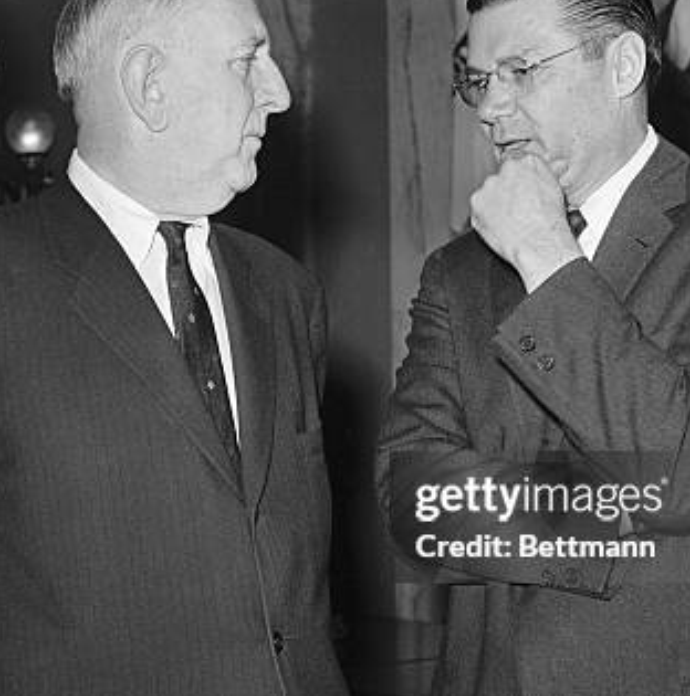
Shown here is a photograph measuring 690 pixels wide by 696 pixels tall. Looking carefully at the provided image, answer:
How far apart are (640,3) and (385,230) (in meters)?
3.41

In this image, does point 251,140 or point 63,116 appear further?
point 63,116

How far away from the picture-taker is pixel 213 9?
2.09 meters

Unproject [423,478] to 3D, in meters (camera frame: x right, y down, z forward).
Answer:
(0.10, 0.17, 2.07)

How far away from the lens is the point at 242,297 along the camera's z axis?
2.15 m

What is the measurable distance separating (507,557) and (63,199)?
0.73 meters

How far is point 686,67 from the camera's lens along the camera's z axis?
463cm

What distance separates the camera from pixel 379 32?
5.46 metres

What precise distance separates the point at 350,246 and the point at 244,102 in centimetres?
346

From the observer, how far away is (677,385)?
1845 mm

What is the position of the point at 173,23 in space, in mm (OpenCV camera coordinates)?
(-222, -421, 2074)

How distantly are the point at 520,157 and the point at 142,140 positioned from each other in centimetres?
49

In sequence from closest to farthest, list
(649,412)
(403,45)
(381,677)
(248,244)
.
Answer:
1. (649,412)
2. (248,244)
3. (381,677)
4. (403,45)

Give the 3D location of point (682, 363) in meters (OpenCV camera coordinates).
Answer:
(0.40, 0.02, 1.92)

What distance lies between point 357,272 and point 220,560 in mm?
3604

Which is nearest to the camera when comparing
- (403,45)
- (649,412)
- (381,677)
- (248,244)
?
(649,412)

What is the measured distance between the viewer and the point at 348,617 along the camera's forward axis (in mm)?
5412

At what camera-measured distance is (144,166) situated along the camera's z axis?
6.78ft

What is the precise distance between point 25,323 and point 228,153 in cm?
35

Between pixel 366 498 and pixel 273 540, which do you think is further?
pixel 366 498

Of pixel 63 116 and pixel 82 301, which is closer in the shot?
pixel 82 301

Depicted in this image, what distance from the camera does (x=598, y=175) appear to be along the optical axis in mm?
2069

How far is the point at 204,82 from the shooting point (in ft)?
6.79
